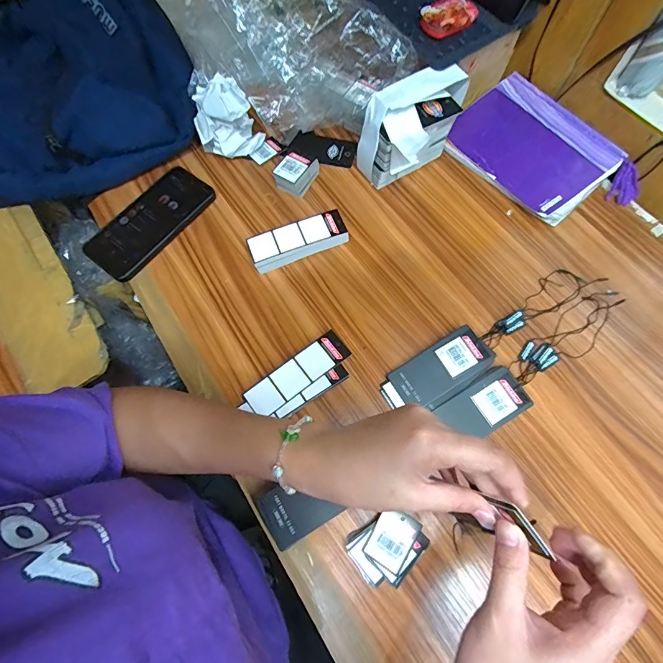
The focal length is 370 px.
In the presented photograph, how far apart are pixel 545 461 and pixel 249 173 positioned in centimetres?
51.0

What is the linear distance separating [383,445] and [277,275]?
29.9cm

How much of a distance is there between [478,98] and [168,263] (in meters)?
0.498

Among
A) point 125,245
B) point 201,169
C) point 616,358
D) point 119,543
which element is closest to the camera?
point 119,543

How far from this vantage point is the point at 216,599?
25.4cm

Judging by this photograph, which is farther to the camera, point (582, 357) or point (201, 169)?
point (201, 169)

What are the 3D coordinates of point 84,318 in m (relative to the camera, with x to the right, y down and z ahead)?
(-0.299, -0.015, 0.451)

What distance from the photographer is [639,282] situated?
45.3 centimetres

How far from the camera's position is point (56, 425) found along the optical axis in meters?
0.262

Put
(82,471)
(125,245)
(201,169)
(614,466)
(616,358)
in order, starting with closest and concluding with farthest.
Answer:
(82,471), (614,466), (616,358), (125,245), (201,169)

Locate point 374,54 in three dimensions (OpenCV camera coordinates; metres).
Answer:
(0.048, -0.315, 0.423)

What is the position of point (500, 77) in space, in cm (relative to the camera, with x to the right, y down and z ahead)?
(24.4, -36.6, 53.6)

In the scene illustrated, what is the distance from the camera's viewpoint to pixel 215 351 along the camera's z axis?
0.438 m

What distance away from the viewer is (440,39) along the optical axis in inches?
17.73

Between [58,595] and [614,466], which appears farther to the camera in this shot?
[614,466]

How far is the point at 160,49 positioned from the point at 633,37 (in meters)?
0.638

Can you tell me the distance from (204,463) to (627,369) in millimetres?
450

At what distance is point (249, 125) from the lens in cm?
51.3

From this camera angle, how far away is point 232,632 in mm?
247

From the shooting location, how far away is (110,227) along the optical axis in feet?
1.590

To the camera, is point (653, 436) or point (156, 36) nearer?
point (653, 436)

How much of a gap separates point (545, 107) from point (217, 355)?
563 mm

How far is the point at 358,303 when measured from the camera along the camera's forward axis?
459 mm
